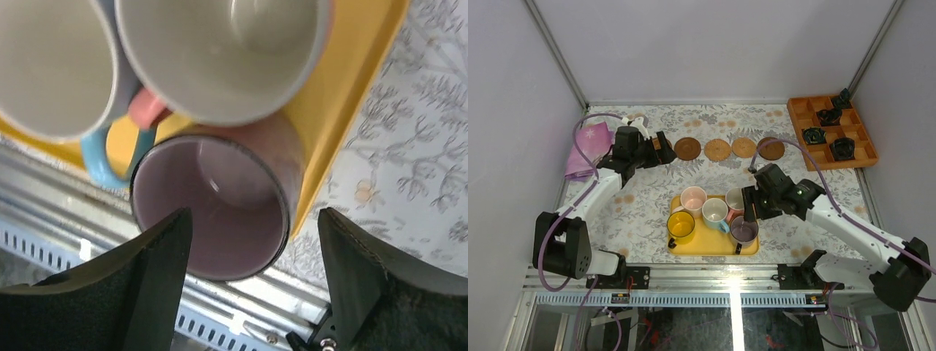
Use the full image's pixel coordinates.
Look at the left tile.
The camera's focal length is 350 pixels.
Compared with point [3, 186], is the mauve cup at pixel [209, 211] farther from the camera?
No

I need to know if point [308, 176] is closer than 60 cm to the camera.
Yes

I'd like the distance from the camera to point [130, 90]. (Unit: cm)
16.2 cm

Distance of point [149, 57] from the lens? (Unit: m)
0.153 m

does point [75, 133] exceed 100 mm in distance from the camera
Yes

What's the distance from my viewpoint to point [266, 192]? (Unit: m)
0.238 m

